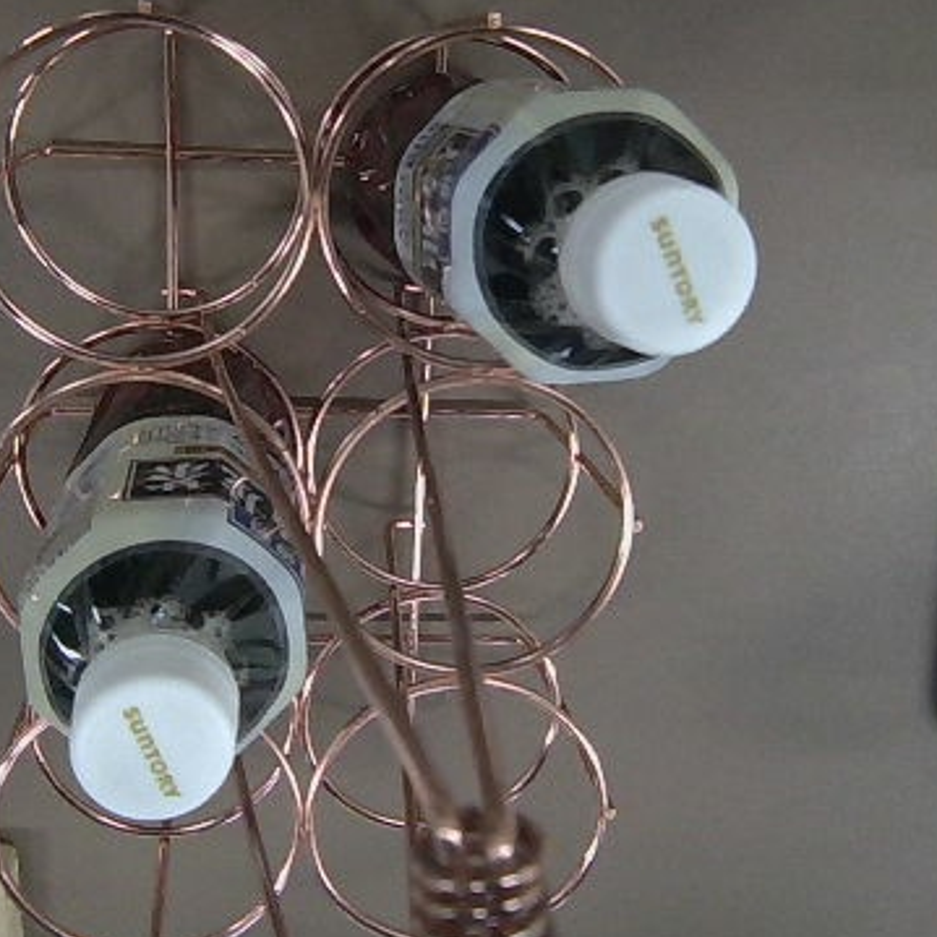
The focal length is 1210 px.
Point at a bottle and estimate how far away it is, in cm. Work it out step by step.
Pixel: (160, 617)
Edge pixels: (37, 560), (304, 659)
Size in the image = √((304 − 37)² + (659 − 560)²) = 285 px
Actual size ≈ 6.3 cm
Distance from the camera = focal length × actual size ÷ size in the image = 1210 × 6.3 ÷ 285 = 26.7 cm
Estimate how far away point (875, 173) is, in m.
0.42
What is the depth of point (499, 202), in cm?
24.3
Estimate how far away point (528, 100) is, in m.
0.26
